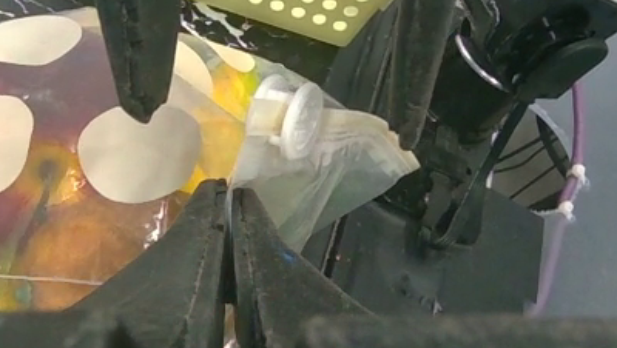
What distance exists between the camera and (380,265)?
0.390 m

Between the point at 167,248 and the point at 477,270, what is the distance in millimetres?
335

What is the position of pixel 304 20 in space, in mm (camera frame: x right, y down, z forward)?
(-3, -100, 431)

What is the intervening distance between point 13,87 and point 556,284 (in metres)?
0.359

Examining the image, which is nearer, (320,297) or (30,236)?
(320,297)

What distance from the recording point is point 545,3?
0.341 metres

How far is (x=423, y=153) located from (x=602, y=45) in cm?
11.6

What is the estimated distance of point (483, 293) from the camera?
15.93 inches

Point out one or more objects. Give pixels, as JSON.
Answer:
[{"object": "white zip slider", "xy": [296, 117]}]

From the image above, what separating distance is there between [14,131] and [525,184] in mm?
374

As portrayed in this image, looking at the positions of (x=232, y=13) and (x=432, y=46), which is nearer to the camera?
(x=432, y=46)

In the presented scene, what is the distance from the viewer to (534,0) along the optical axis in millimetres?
345

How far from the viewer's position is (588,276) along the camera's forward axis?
1.467 ft

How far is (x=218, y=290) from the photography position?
9.6 cm

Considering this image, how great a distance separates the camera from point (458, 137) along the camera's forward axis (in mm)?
429

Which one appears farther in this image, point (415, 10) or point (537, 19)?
point (537, 19)

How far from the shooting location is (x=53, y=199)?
159mm

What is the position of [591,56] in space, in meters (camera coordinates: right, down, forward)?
(0.148, -0.063, 0.364)
